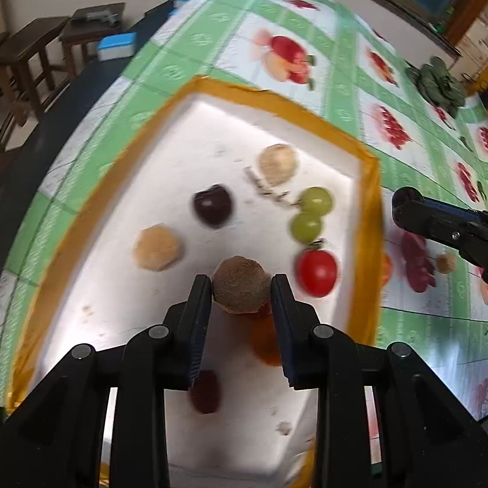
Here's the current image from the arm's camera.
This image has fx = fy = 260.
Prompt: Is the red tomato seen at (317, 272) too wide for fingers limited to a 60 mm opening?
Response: no

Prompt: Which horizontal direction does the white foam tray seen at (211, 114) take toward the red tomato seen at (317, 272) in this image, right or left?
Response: right

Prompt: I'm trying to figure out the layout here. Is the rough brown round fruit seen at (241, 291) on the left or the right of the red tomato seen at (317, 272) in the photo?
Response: left

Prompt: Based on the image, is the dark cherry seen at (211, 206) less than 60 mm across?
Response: yes

